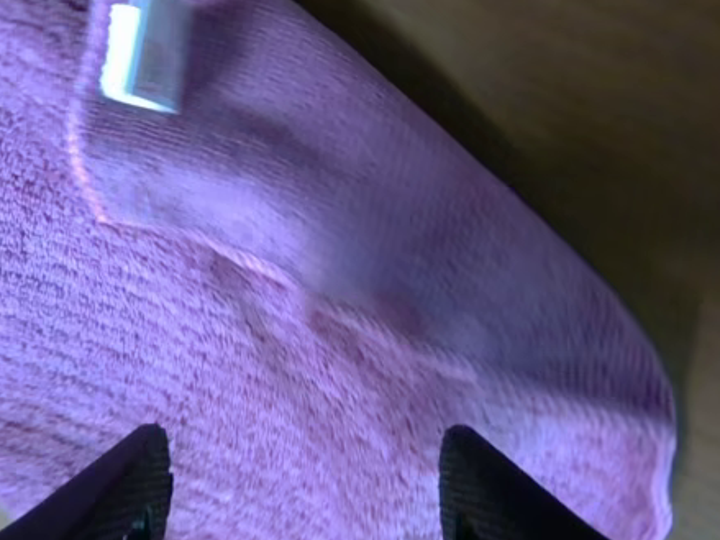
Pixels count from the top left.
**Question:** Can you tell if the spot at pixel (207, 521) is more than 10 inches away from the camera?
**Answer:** No.

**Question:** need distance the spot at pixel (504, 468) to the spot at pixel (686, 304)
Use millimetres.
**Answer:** Around 78 millimetres.

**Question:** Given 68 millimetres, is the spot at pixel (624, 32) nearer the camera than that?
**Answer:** No.

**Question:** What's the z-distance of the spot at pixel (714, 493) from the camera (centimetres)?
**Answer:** Around 14.4 centimetres.

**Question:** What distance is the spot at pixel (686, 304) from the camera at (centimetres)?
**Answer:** Around 13.1 centimetres.

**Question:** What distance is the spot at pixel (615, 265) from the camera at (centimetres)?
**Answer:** Around 13.0 centimetres.

